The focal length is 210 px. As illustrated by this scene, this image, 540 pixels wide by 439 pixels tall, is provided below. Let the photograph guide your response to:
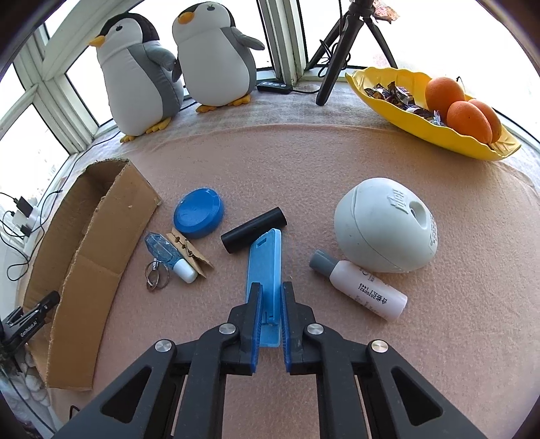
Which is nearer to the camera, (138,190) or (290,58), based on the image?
(138,190)

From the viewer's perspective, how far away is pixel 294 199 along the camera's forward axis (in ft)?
0.594

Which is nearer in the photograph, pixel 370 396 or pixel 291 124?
pixel 370 396

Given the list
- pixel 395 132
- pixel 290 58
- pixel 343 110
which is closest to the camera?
pixel 395 132

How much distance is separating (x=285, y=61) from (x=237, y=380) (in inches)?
16.91

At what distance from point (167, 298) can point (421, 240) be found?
0.624ft

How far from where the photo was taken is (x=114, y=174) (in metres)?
0.201

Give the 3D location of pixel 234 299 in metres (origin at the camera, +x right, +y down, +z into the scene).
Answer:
(-0.027, 0.048, 0.148)

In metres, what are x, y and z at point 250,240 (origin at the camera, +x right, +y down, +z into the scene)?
(-0.016, 0.004, 0.161)

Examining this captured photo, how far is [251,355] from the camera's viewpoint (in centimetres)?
6.8

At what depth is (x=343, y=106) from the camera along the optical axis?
25.1 cm

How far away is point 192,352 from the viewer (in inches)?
2.68

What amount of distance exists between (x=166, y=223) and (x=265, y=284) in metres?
0.134

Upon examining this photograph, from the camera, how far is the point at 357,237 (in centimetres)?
10.7

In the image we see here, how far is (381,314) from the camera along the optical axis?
11.2 cm

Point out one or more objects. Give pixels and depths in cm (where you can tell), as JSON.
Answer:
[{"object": "black cylinder", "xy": [254, 229], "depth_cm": 15.9}, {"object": "blue round lid", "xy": [198, 213], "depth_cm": 17.7}, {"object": "black tripod", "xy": [338, 51]}, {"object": "flat blue phone stand", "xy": [265, 267], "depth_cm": 13.3}]

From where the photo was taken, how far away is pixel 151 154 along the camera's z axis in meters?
0.279

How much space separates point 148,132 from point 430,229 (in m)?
0.466
